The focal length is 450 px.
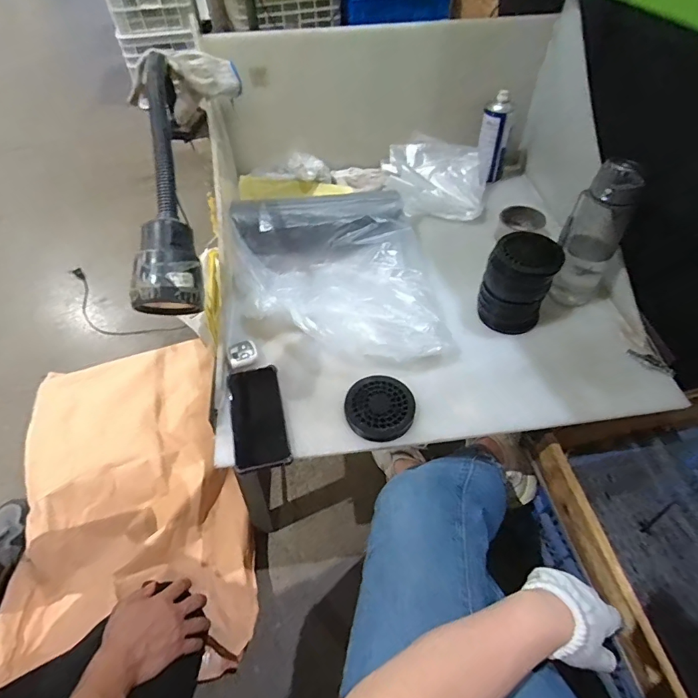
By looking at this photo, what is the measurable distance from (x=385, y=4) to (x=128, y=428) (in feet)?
6.606

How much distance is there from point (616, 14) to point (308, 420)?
2.447 feet

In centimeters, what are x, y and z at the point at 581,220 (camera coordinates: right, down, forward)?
(36.7, -20.2, 70.5)

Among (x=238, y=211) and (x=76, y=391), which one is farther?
(x=76, y=391)

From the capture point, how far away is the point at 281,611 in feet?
2.736

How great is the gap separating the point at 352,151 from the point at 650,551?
3.512 ft

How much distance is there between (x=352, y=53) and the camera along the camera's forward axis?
933 mm

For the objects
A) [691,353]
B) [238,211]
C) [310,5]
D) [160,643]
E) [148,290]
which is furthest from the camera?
[310,5]

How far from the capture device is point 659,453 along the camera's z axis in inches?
29.88

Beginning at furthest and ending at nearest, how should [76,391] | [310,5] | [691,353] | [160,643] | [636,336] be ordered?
[310,5] > [76,391] > [691,353] > [636,336] > [160,643]

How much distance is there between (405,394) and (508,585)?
522 millimetres

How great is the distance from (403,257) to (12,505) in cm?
91.9

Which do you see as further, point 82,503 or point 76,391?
point 76,391

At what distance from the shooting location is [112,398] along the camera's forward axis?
3.297 feet

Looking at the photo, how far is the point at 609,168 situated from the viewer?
60.7cm

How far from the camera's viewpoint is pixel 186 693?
744mm

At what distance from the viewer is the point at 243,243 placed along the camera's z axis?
2.605ft

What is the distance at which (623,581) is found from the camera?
0.562 m

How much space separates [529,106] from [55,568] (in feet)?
4.378

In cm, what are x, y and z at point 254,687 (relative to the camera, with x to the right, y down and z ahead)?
(-16.3, 58.0, 76.8)

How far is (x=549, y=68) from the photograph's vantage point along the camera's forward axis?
2.873ft

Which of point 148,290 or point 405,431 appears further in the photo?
point 405,431

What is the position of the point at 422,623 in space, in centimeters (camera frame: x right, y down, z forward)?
(7.0, 25.9, 42.3)
